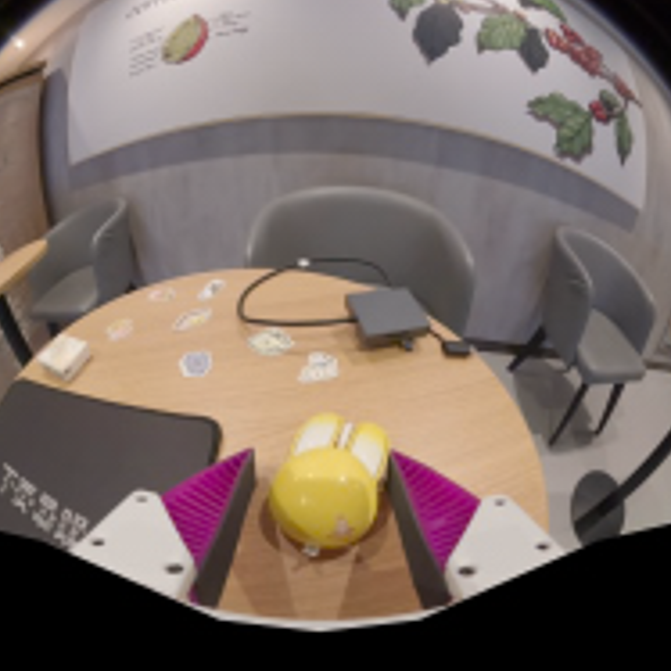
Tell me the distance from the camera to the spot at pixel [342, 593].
about 5.1 inches
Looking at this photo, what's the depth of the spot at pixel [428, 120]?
about 35.6 inches
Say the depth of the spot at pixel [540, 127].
about 31.5 inches
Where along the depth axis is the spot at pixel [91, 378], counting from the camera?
about 9.7 inches
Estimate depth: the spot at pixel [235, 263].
about 56.0 inches
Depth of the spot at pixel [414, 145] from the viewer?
about 39.4 inches
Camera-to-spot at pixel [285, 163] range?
about 43.3 inches
